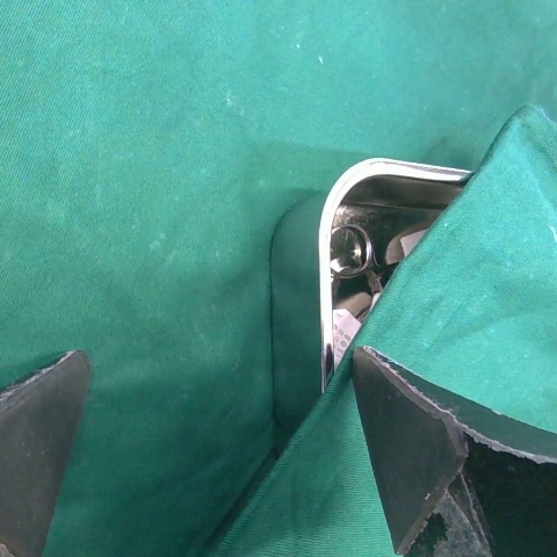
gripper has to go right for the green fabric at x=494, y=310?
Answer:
yep
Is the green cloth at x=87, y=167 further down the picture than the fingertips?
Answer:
Nope.
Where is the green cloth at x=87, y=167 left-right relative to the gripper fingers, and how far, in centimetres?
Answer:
Centering the tool tip on the green cloth at x=87, y=167 calls for a sideways translation of 4.7 cm left.
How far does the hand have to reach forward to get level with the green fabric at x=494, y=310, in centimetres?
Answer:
Only counting the approach direction, the green fabric at x=494, y=310 is forward of the fingertip plane by 3.6 cm.
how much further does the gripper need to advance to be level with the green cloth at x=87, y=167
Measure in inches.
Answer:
Depth-wise, along the approach, the green cloth at x=87, y=167 lies in front of the fingers by 2.1 in.
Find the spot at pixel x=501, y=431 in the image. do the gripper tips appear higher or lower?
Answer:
In the image, the gripper tips appear higher than the spot at pixel x=501, y=431.
